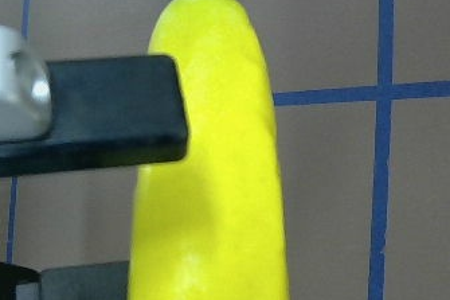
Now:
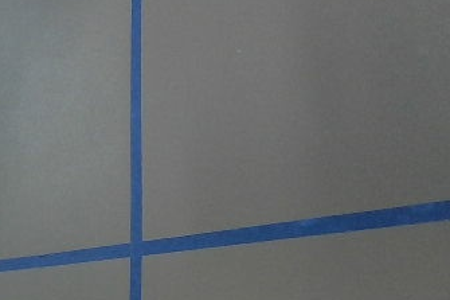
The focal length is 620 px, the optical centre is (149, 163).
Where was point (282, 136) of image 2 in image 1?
out of view
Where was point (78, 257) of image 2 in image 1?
[308, 98]
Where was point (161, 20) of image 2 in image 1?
out of view
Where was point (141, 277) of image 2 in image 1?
[390, 122]
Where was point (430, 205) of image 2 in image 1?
out of view
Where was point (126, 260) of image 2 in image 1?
[372, 103]
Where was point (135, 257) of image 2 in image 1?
[382, 101]
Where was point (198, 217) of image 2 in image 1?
out of view
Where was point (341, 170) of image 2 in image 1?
out of view
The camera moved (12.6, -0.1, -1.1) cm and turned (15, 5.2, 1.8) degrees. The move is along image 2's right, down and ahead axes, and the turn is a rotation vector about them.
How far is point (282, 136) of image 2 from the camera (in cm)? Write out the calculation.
Same point in image 1: out of view, so can't triangulate
Depth by eye ≈ 38.2 cm
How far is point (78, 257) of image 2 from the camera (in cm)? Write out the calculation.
Same point in image 1: (308, 98)
Lens distortion: small
Without the rotation = (308, 98) rotated by (-15, -5.2, -1.8) degrees = (250, 257)
Disparity in x = 250 - 78 = 172 px
Pixels from centre = 250 - 149 = 101 px
Depth = (focal length * move right - pixels from centre * move ahead) / disparity = (620 * 12.6 - 101 * (-1.1)) / 172 = (7812 - (-111.1)) / 172 = 7923.1 / 172 = 46.1 cm
